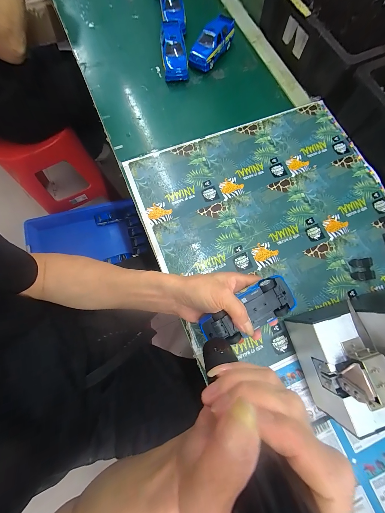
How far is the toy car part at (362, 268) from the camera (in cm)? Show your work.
Edge pixels: (350, 273), (375, 273)
Real size ~ 4.2 cm
Apparent size = 375 - 350 = 25 px
Focal length ~ 200 px
Distance = focal length * real size / apparent size = 200 * 4.2 / 25 = 33.6 cm
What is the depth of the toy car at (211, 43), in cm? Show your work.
Edge pixels: (229, 16), (197, 70)
Real size ~ 13.9 cm
Apparent size = sqrt((229 - 197)**2 + (70 - 16)**2) = 63 px
Distance = focal length * real size / apparent size = 200 * 13.9 / 63 = 44.1 cm
